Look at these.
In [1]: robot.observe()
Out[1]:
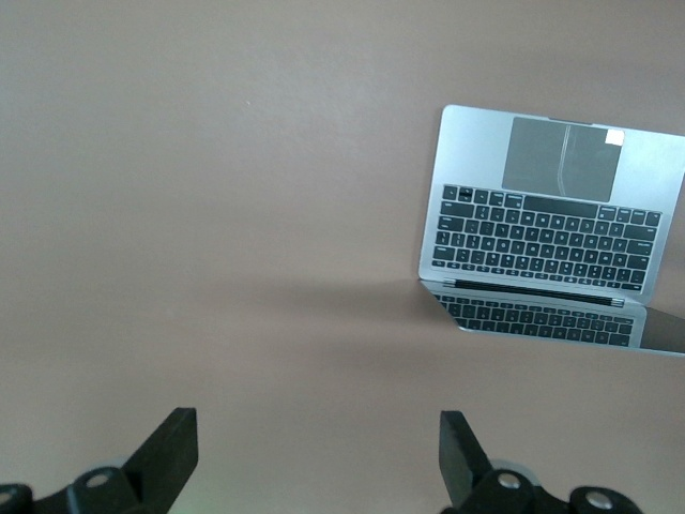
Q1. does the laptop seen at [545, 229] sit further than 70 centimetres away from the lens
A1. No

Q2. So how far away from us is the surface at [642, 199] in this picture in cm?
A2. 50.3 centimetres

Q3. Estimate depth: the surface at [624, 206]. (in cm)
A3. 50.5 centimetres

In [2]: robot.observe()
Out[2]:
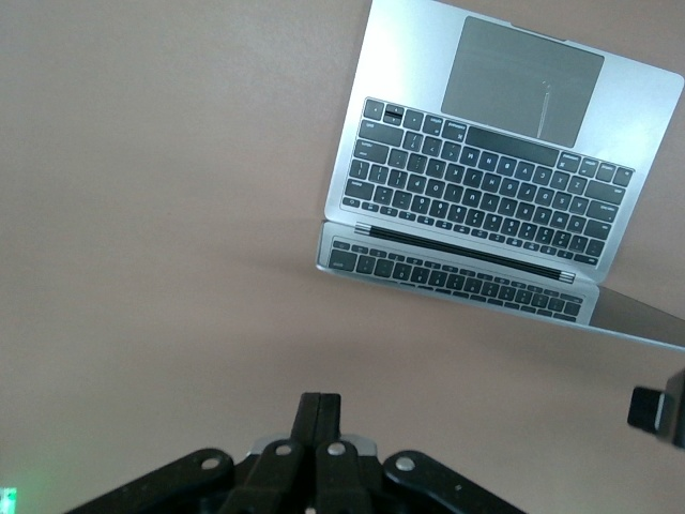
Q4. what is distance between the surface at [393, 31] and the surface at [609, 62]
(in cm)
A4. 20.3 centimetres

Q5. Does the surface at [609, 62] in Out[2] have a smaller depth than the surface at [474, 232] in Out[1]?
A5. Yes

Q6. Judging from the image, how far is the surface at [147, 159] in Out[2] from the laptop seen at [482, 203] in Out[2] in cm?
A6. 32.3 centimetres

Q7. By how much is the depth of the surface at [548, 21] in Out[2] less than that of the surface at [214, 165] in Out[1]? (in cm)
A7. 12.7 centimetres

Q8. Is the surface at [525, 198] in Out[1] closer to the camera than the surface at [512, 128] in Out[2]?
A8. No

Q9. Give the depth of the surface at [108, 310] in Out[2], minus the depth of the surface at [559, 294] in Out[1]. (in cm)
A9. -10.3 centimetres

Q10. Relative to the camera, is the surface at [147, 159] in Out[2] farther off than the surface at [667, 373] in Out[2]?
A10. No

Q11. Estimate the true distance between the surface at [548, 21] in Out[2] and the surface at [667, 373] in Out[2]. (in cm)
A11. 39.9 centimetres

